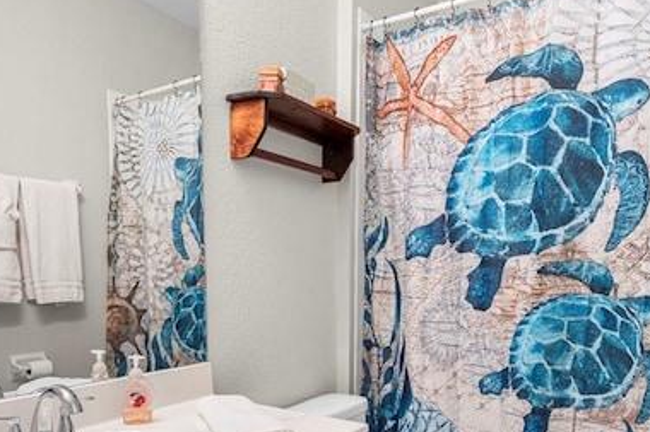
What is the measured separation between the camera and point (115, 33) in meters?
1.16

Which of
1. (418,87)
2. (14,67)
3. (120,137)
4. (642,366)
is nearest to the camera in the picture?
(14,67)

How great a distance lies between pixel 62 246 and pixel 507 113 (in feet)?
4.51

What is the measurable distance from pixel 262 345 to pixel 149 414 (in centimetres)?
45

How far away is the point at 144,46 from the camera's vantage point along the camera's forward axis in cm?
123

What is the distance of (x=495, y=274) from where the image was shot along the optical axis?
159 centimetres

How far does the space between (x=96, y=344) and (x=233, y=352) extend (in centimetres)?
40

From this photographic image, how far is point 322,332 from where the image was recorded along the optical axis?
1763 mm

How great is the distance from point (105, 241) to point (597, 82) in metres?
1.49

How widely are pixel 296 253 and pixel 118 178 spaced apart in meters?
0.67

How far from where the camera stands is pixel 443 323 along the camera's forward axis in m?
1.67

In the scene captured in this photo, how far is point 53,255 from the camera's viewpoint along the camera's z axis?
1.02 m

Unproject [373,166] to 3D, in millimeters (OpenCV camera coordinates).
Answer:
(193, -186, 1873)

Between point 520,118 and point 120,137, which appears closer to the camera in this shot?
point 120,137

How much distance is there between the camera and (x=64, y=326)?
1023 millimetres

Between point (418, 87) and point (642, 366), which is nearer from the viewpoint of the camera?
point (642, 366)

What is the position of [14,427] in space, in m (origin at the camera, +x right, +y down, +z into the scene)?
(-0.57, 0.40, 0.84)

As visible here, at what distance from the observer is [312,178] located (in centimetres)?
174

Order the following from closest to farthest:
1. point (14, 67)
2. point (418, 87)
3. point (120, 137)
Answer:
point (14, 67), point (120, 137), point (418, 87)

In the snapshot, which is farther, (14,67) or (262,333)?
(262,333)

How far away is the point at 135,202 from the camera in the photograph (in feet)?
3.88

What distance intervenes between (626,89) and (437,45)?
25.2 inches

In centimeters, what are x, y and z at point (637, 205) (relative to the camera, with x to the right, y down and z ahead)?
(94, -3, 141)
